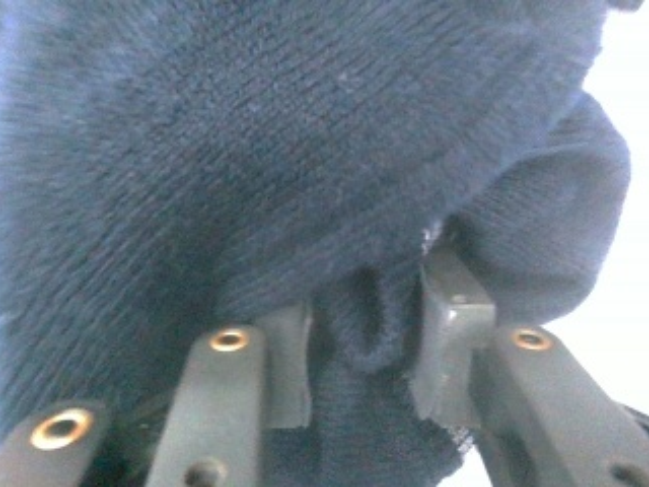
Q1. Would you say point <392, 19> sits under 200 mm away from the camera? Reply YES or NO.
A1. YES.

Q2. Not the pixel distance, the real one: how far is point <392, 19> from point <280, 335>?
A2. Roughly 59 mm.

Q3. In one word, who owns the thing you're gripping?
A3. Unknown

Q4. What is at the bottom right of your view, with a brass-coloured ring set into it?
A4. It's one of the grey fingers of my gripper.

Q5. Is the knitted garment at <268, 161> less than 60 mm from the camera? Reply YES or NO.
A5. NO.

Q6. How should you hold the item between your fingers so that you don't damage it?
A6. Pinch it gently but firmly, and avoid snagging or stretching the knit.

